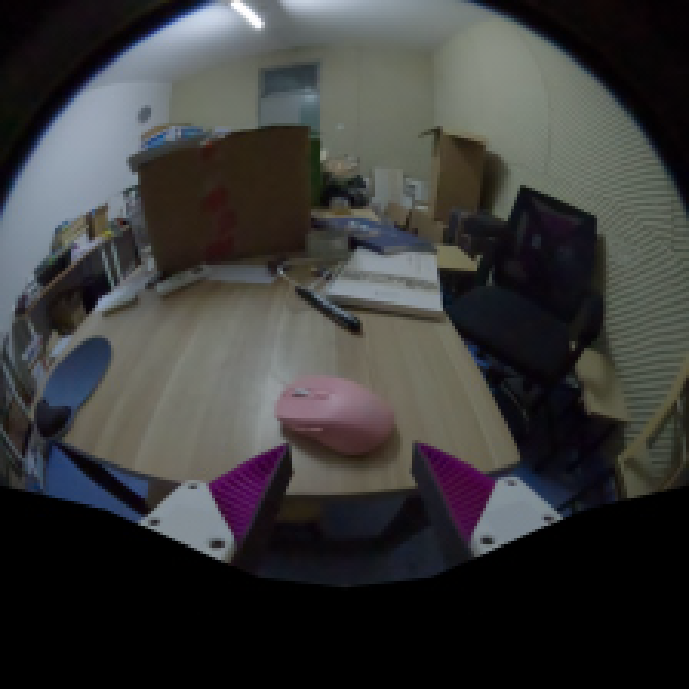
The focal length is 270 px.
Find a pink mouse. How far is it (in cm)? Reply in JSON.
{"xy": [336, 413], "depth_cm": 21.6}
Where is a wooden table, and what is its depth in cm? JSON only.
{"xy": [186, 370], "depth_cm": 29.9}
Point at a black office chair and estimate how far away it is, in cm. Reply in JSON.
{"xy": [542, 284], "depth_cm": 93.1}
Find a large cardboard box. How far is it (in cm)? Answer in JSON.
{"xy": [226, 195], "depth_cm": 48.3}
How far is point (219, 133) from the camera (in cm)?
39.7
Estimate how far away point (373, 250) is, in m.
0.555
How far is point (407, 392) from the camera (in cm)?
27.8
